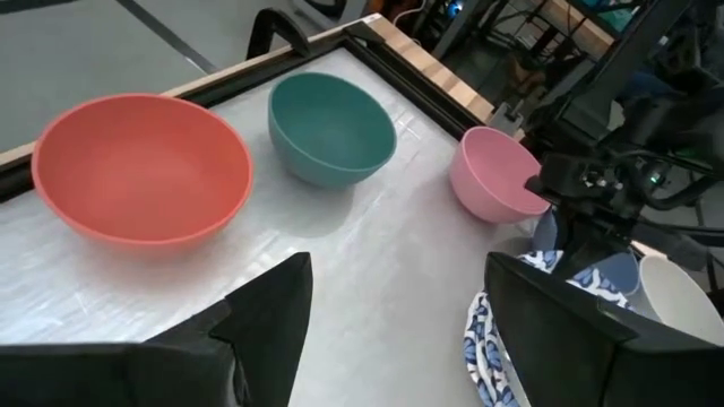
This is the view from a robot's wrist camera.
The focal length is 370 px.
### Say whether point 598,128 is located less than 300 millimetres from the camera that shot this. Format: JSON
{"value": false}

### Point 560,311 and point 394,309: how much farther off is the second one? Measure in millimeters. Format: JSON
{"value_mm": 329}

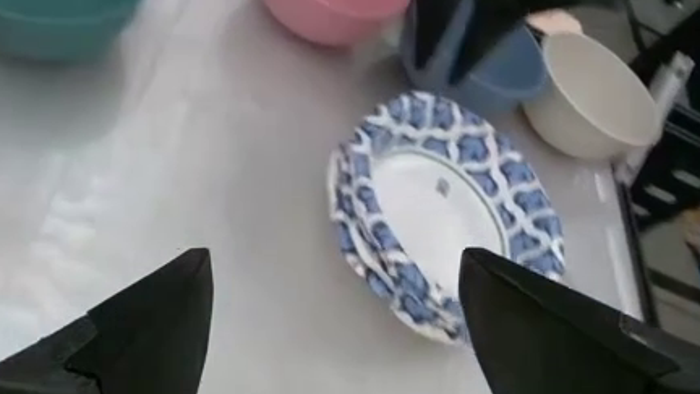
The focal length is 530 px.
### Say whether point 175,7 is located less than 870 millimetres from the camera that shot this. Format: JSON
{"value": true}

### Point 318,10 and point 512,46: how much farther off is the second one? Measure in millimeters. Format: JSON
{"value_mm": 154}

